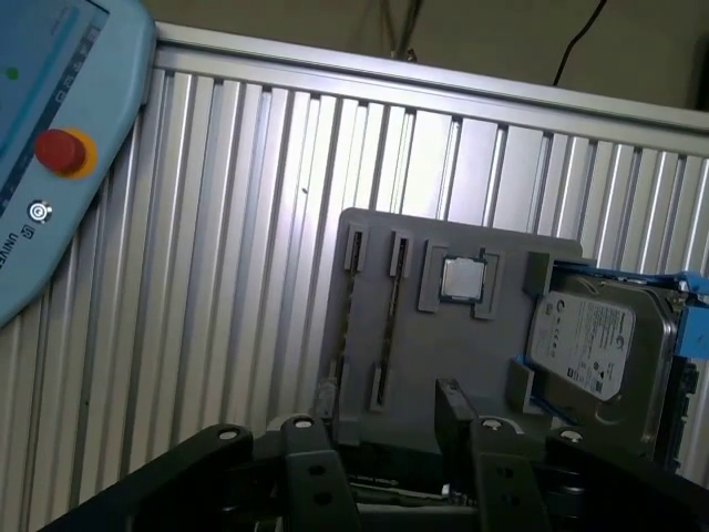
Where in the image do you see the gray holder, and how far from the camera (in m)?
(443, 355), 0.370 m

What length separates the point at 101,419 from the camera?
0.37m

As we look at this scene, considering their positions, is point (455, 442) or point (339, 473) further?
point (455, 442)

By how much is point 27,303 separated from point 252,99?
240 mm

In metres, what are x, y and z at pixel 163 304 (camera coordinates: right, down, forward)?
(-0.162, 0.028, 0.367)

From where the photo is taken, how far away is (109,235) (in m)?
0.36

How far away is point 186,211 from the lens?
361 mm

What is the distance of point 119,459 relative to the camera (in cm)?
37.5

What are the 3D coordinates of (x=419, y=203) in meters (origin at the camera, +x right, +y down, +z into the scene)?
(0.053, -0.057, 0.367)

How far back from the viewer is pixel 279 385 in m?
0.38

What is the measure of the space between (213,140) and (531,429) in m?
0.37

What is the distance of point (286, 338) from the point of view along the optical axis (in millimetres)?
373

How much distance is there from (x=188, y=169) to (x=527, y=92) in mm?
288

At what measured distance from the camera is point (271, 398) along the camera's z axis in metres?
0.38

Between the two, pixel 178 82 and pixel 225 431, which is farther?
pixel 178 82

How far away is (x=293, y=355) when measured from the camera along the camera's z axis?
0.37m

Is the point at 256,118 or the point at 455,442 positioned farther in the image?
the point at 256,118

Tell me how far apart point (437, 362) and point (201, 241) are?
223 mm
